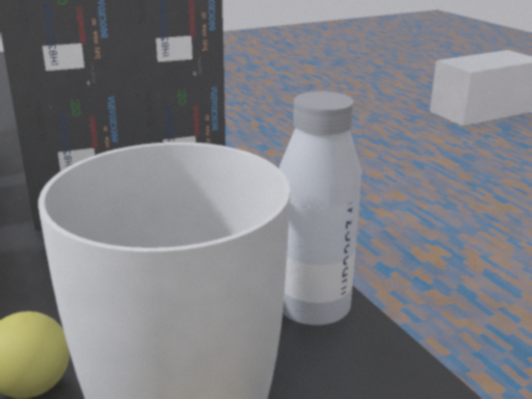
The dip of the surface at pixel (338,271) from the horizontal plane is 90°.
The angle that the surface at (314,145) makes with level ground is 70°.
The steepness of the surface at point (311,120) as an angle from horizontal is 90°.
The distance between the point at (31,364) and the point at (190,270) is 4.5 inches.
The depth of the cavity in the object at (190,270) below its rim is 4.3 inches.
